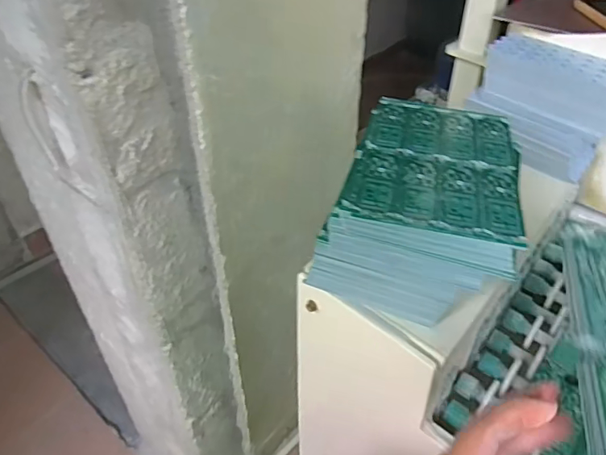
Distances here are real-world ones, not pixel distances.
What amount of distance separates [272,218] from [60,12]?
47.2cm

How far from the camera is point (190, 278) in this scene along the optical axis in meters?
0.78

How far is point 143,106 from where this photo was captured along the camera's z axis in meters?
0.55

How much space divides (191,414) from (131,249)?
1.492ft

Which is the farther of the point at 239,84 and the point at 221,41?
the point at 239,84

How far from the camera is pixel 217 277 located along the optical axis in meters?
0.82

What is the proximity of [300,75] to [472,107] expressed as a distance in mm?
267

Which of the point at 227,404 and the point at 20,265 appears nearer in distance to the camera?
the point at 227,404

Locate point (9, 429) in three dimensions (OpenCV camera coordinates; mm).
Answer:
(-1096, 749, 2007)

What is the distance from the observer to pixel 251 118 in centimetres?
67.9

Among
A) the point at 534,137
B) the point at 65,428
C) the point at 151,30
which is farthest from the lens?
the point at 65,428

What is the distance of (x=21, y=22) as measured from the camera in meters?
0.49

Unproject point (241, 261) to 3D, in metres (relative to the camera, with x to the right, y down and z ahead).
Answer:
(-0.101, 0.055, 0.833)

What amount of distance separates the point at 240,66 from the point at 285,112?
13.7 cm

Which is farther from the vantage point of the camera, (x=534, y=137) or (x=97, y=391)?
(x=97, y=391)

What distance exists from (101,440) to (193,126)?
1.84m

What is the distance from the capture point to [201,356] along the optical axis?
90.8 cm

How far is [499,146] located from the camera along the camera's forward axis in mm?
400

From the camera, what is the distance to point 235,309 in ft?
3.25

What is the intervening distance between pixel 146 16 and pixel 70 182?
0.868ft

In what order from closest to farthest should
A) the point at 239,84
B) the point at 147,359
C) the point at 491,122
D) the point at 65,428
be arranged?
the point at 491,122, the point at 239,84, the point at 147,359, the point at 65,428

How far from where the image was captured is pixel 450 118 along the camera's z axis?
0.43 metres

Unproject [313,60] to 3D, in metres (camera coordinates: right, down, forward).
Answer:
(0.017, -0.256, 0.734)
